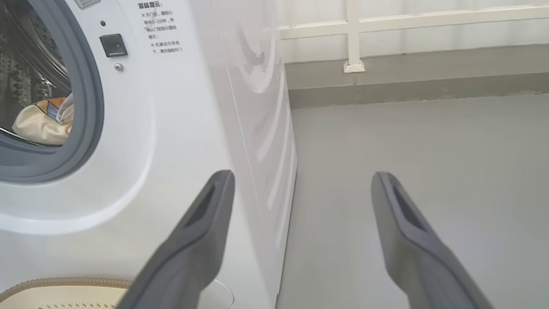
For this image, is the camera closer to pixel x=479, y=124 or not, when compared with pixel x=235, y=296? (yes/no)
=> no
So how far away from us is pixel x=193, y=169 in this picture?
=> 38.9 cm
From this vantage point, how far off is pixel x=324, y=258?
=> 63.5 cm
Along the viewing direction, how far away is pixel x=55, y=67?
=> 67.1 cm
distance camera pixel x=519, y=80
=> 95.2 cm
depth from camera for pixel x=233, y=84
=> 38.6 cm
